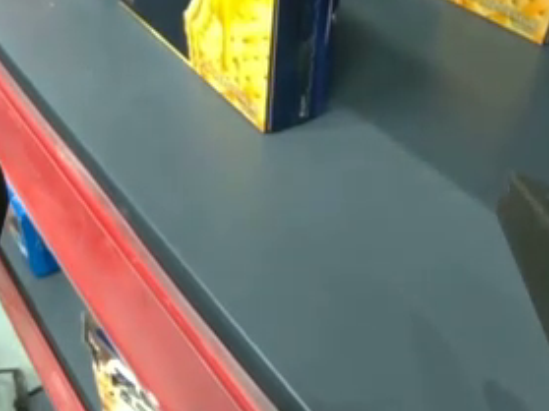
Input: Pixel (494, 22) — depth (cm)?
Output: roughly 43.4 centimetres
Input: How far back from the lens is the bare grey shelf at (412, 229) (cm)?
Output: roughly 30.2 centimetres
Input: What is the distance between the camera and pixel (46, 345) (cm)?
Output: roughly 64.3 centimetres
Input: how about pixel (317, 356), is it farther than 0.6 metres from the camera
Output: no
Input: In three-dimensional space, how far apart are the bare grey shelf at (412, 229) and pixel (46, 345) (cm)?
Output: roughly 47.2 centimetres
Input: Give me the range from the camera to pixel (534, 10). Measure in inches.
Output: roughly 16.2 inches
